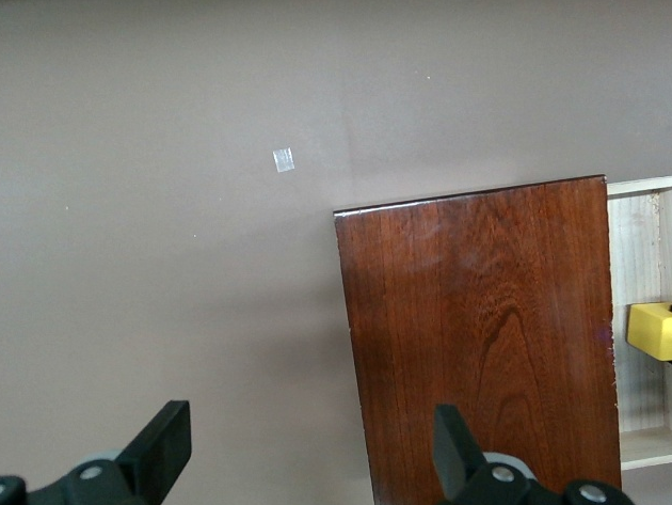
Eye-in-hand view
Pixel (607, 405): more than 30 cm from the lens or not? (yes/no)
yes
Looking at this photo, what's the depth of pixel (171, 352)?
around 61.0 cm
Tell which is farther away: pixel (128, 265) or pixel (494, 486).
pixel (128, 265)
